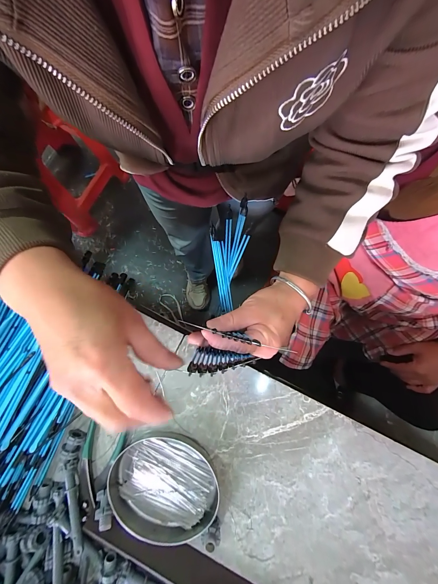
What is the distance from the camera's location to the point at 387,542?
314mm

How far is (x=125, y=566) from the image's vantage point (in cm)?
29.3

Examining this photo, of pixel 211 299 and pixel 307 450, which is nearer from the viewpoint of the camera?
pixel 307 450

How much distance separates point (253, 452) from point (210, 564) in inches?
5.65

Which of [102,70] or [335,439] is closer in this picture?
[102,70]

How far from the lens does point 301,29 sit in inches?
4.72

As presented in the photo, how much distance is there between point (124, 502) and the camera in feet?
1.061

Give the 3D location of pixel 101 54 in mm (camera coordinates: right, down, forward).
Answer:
(-66, -134, 141)

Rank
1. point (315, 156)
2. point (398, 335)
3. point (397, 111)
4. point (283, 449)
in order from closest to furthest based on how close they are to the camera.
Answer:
1. point (397, 111)
2. point (315, 156)
3. point (283, 449)
4. point (398, 335)

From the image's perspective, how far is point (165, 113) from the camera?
0.187 m

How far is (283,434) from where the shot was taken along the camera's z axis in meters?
0.335

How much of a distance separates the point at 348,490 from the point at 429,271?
331 millimetres

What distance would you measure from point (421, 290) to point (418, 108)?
33.8 centimetres

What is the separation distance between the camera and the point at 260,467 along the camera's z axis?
33.0 centimetres

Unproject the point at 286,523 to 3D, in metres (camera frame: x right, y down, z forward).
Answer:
(0.087, 0.296, 0.319)

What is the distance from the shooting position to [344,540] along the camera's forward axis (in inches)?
12.36

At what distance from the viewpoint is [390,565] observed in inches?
12.16

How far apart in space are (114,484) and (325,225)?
41.0 centimetres

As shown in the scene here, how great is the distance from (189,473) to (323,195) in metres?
0.378

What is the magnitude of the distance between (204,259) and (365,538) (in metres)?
0.810

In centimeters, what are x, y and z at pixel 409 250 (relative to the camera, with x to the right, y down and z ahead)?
(28.6, -6.2, 37.4)

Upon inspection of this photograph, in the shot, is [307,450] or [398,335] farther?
[398,335]

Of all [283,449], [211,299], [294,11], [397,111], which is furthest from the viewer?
[211,299]
